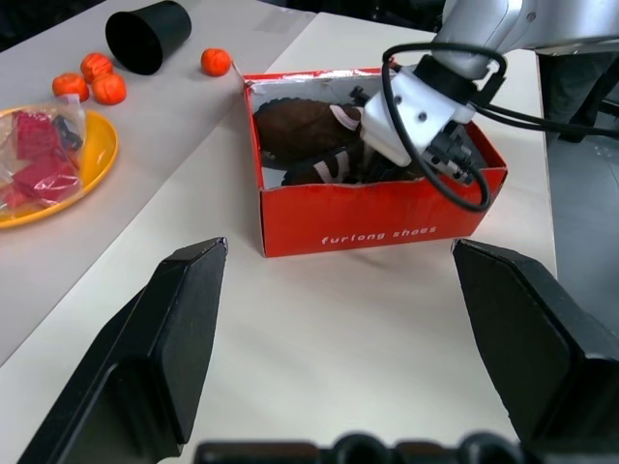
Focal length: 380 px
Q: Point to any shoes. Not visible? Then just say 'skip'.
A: [300, 130]
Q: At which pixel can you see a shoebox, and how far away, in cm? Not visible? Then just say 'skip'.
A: [378, 227], 32.5 cm
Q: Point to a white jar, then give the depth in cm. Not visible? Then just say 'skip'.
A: skip
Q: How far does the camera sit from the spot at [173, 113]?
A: 47.2 cm.
